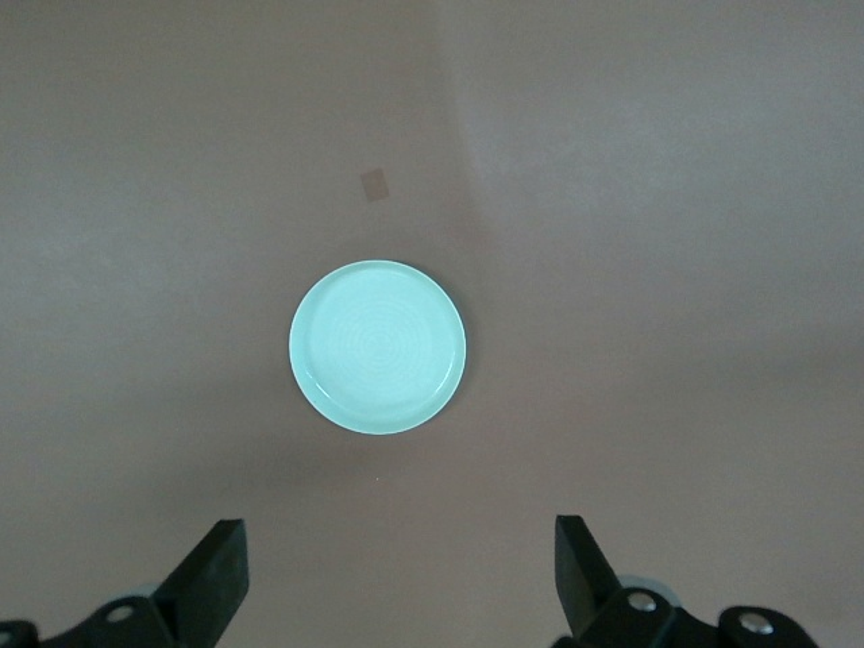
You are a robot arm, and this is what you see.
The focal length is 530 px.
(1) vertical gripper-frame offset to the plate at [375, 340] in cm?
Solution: Up 1.6 centimeters.
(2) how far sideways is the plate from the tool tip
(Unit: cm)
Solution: Left 5.5 centimeters.
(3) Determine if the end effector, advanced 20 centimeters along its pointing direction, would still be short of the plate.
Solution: Yes.
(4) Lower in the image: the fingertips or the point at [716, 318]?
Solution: The fingertips.
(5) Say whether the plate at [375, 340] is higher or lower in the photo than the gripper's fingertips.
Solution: Higher.
